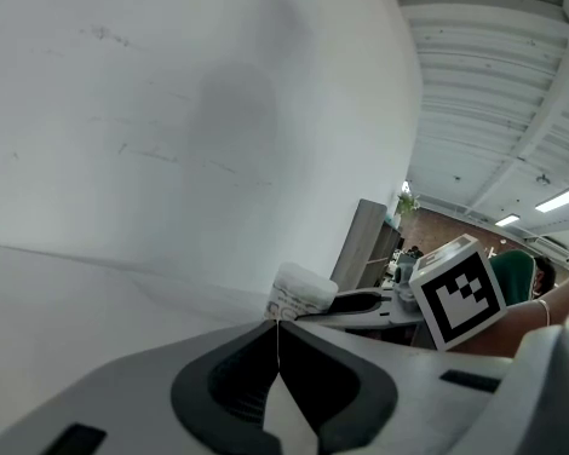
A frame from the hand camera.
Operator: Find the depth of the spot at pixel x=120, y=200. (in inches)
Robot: The depth is 8.3 in.
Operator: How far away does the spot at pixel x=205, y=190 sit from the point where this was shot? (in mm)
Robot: Around 307 mm.
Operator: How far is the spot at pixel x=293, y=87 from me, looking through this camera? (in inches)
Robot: The camera is 14.2 in from the spot at pixel x=293, y=87.
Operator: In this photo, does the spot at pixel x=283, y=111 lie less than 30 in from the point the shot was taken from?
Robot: yes
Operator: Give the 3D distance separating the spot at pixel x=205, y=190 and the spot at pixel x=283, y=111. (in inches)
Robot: The distance is about 9.6 in.
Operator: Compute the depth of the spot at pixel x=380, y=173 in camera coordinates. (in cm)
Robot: The depth is 94.3 cm.
